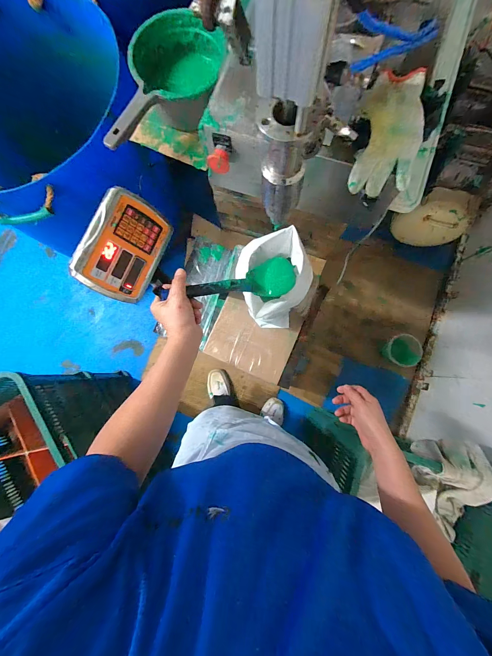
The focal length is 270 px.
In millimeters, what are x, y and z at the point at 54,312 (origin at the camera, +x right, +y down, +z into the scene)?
(-956, -77, 1349)

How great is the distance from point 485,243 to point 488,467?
928 mm

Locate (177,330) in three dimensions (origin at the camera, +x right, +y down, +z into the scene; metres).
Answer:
(-0.102, 0.003, 0.405)

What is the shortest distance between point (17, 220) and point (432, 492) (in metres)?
1.259

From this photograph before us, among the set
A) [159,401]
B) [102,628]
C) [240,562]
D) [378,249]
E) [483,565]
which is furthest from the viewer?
[378,249]

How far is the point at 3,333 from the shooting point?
131.7cm

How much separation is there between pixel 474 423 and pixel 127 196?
1.197 meters

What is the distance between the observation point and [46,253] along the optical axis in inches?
52.64

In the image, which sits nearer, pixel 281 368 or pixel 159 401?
pixel 159 401

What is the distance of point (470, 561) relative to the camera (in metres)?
0.656

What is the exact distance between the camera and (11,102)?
2.652ft

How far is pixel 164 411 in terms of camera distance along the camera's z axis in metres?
0.378

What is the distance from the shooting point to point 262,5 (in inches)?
5.57

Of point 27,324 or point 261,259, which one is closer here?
point 261,259

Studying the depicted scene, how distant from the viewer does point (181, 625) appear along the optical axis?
144mm

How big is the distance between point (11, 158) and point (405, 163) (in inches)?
44.40

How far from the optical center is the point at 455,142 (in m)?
0.838

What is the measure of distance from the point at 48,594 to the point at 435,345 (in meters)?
1.438

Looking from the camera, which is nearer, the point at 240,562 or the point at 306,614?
the point at 306,614

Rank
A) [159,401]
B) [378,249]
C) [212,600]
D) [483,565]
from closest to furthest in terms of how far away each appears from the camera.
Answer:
1. [212,600]
2. [159,401]
3. [483,565]
4. [378,249]

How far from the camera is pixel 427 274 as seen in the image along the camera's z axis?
1.223 meters

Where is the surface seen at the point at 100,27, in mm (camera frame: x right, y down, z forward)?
(-410, -845, 759)

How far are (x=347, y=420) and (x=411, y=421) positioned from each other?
33.29 inches
